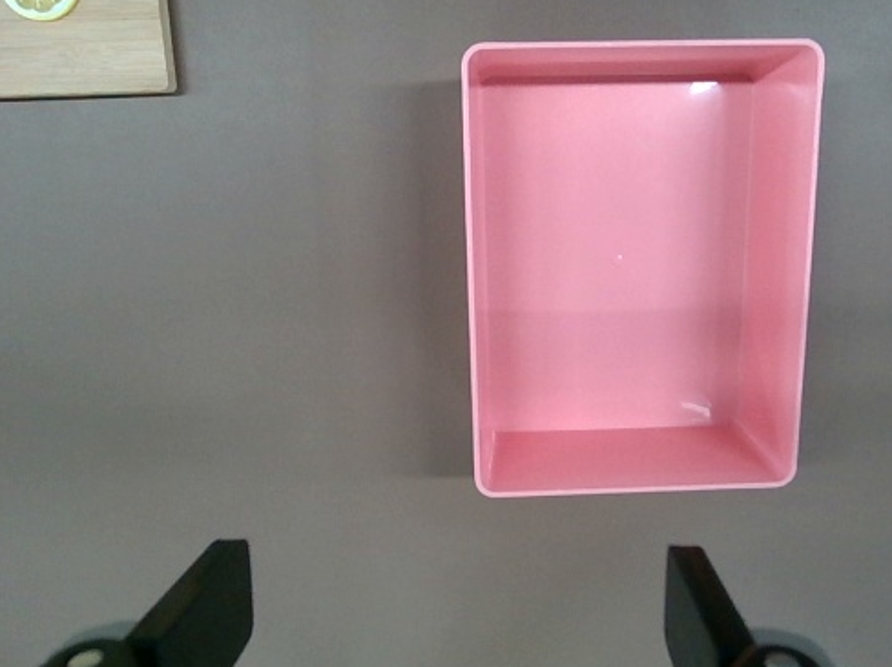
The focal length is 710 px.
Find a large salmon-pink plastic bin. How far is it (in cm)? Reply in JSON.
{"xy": [643, 170], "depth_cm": 57.6}
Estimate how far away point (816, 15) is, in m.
0.55
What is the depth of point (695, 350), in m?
0.61
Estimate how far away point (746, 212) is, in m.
0.58
